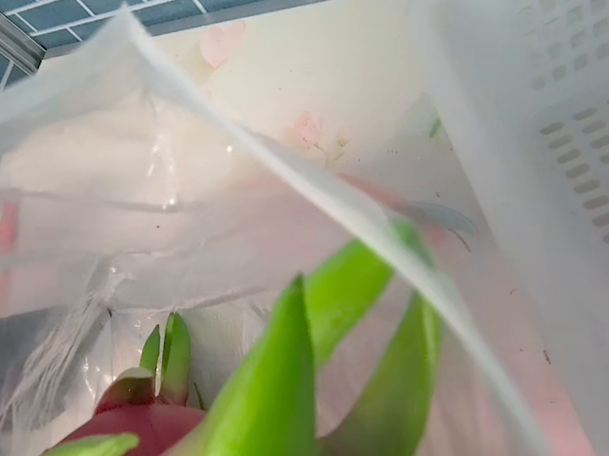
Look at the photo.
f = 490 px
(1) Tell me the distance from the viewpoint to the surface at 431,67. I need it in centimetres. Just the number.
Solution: 23.6
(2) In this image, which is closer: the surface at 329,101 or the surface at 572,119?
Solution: surface at 572,119
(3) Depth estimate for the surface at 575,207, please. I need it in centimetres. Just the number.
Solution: 30.0
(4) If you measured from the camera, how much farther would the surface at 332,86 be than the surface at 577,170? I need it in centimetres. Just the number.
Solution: 8.8
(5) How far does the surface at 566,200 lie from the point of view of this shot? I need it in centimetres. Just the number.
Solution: 30.3
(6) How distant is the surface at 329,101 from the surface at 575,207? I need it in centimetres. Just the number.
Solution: 17.5
